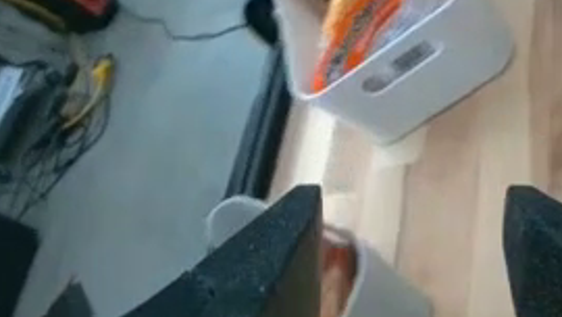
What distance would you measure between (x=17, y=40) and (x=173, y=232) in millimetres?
1927

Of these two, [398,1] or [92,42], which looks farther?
[92,42]

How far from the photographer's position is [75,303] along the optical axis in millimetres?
2275

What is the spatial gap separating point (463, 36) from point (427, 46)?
0.023 m

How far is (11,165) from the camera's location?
123.40 inches

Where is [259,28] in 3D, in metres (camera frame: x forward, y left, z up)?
(0.640, 0.019, 0.125)

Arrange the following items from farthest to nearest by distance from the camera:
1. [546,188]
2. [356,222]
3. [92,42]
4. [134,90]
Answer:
[92,42]
[134,90]
[356,222]
[546,188]

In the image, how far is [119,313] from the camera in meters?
2.098

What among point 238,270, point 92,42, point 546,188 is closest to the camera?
point 238,270

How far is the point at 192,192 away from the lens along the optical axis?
2143mm

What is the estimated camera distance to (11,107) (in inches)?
125.72

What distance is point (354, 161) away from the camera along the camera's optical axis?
0.485 meters

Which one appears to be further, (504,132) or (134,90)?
(134,90)

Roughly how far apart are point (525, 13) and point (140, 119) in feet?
7.438

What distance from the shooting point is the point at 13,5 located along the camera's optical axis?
3.252 m

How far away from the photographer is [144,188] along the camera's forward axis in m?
2.336

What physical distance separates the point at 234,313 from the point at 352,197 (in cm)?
40.9

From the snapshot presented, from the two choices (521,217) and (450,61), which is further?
(450,61)

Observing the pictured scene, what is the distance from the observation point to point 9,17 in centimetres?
356.5

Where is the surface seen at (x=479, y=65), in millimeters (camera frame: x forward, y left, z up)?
(419, -128, 59)

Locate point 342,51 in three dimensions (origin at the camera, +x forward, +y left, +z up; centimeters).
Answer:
(42.1, -4.0, 6.8)

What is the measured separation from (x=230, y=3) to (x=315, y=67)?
2.214 metres

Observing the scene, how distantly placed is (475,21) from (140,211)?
199.7 centimetres
